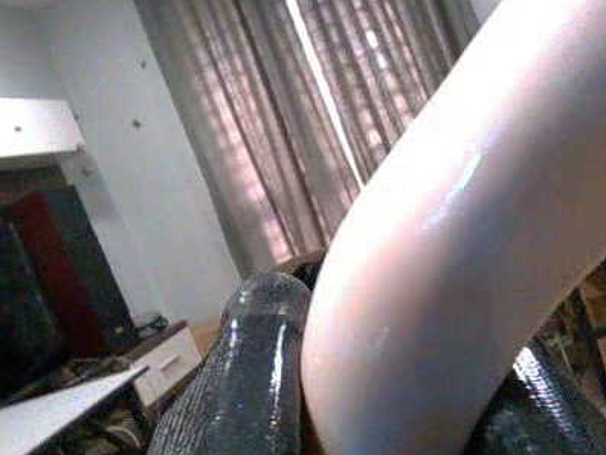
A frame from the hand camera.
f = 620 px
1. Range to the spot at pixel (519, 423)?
The camera is 61 millimeters from the spot at pixel (519, 423).
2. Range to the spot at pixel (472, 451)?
The camera is 64 millimeters from the spot at pixel (472, 451).
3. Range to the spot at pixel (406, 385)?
The camera is 60 millimeters from the spot at pixel (406, 385).
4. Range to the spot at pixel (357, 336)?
The camera is 62 millimeters from the spot at pixel (357, 336).
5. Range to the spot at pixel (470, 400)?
The camera is 61 millimeters from the spot at pixel (470, 400).
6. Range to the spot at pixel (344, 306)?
The camera is 63 millimeters from the spot at pixel (344, 306).
